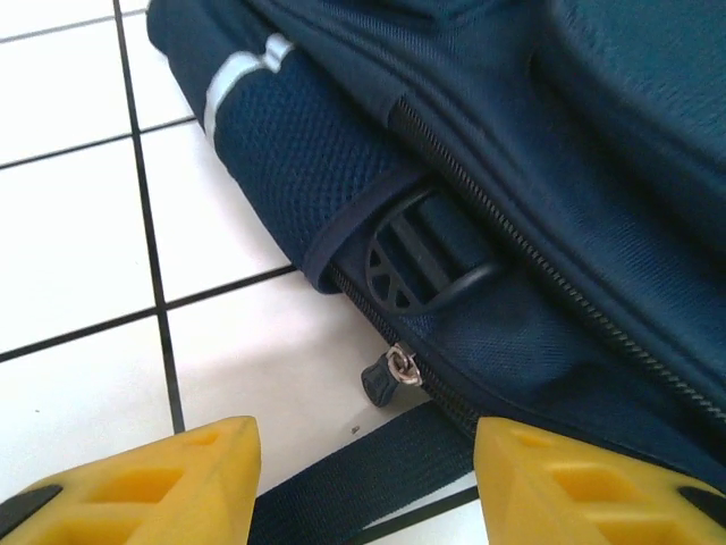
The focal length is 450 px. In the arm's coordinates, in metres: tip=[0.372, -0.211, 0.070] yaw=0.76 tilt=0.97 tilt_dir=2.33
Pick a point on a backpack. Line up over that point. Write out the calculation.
Backpack: pixel (545, 159)
Going straight down, the gripper lands at: (366, 468)
Offset right in the picture ≈ 0.040 m
Offset up in the picture ≈ 0.057 m
Picture right, in the arm's axes = (cos(yaw), sin(yaw)) = (cos(0.76), sin(0.76)) = (0.725, 0.689)
Picture up, in the arm's axes = (-sin(yaw), cos(yaw)) = (-0.689, 0.725)
Move = offset right * picture right + offset up * picture up = 0.040 * (0.725, 0.689) + 0.057 * (-0.689, 0.725) = (-0.010, 0.069) m
Goal = tip + move = (0.372, -0.211) + (-0.010, 0.069) = (0.362, -0.142) m
Length of the move = sqrt((-0.010)^2 + 0.069^2) = 0.070 m
Lined up before moving (within 0.02 m)? 0.070 >= 0.02, so no
